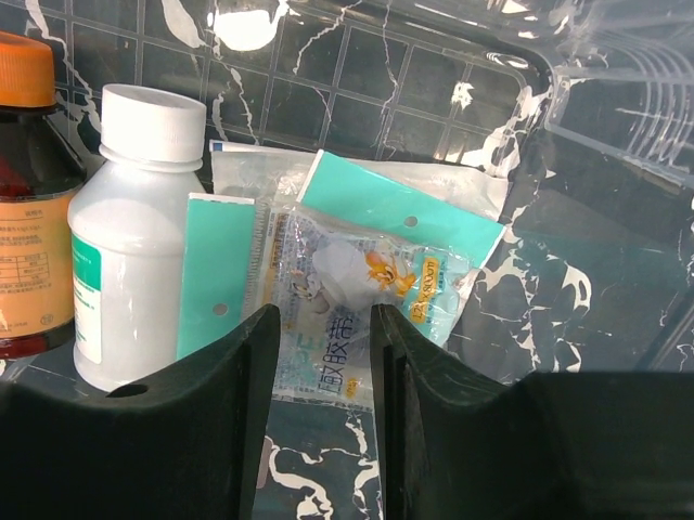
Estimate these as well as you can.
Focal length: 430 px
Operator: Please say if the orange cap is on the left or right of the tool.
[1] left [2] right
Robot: 1
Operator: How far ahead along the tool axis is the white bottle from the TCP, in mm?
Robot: 8 millimetres
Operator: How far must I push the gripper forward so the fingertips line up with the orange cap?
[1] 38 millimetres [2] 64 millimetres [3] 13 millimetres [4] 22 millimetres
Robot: 1
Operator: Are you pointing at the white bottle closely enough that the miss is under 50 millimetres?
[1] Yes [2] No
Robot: 2
